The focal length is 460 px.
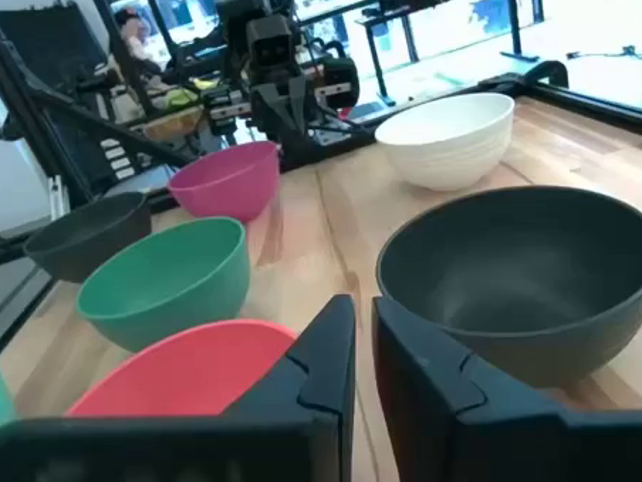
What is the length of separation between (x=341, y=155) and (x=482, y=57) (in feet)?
15.385

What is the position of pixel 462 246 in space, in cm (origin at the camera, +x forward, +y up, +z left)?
(32.7, -0.4, -10.0)

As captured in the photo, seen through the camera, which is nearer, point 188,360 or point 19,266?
point 188,360

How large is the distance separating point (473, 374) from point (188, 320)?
1.001 ft

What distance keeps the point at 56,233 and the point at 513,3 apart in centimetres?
511.4

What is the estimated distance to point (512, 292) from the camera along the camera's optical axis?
31.6cm

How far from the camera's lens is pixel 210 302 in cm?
35.1

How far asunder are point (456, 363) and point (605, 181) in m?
0.441

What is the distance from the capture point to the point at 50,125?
0.681 metres

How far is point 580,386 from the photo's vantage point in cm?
25.3

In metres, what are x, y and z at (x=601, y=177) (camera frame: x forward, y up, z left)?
(0.439, 0.062, -0.271)

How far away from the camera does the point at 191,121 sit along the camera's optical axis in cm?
171.4

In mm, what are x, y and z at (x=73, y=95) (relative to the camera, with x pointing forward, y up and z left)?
(1745, 546, 933)

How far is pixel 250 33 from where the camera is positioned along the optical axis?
1.733 feet

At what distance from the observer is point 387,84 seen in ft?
15.438

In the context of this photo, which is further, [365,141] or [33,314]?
[365,141]

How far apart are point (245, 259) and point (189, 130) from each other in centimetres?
147.6

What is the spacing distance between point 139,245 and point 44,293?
24.5 centimetres

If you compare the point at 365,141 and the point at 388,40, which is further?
the point at 388,40

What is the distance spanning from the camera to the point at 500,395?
0.207 ft

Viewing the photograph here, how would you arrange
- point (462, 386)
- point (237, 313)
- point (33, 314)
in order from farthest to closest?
point (33, 314) → point (237, 313) → point (462, 386)

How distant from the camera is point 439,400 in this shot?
0.065 meters

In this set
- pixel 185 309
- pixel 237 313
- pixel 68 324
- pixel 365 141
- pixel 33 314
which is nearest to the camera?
pixel 185 309
